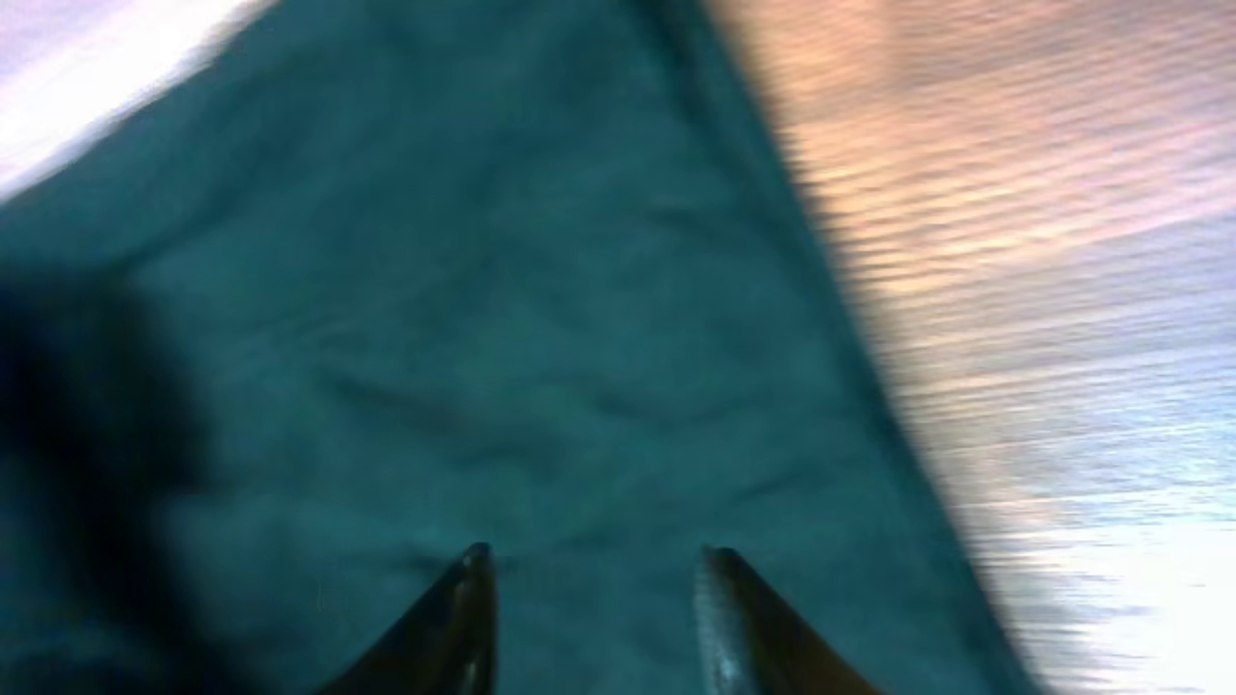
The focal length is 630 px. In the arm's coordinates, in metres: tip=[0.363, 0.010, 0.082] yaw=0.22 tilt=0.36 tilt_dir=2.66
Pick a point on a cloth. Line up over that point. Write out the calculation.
Cloth: at (421, 282)
Where the gripper would land: (702, 404)
Gap right in the image ≈ -0.091 m
Gap up in the image ≈ 0.033 m
Image right, in the arm's axes = (cos(yaw), sin(yaw)) = (cos(0.22), sin(0.22)) = (0.976, 0.218)
Image up, in the arm's axes = (-sin(yaw), cos(yaw)) = (-0.218, 0.976)
Move = gap right × image right + gap up × image up = -0.091 × (0.976, 0.218) + 0.033 × (-0.218, 0.976) = (-0.096, 0.012) m
Target = tip + move = (0.363, 0.010) + (-0.096, 0.012) = (0.267, 0.022) m
Length of the move = √((-0.096)² + 0.012²) = 0.097 m
Lined up already (within 0.02 m)? 0.097 ≥ 0.02, so no
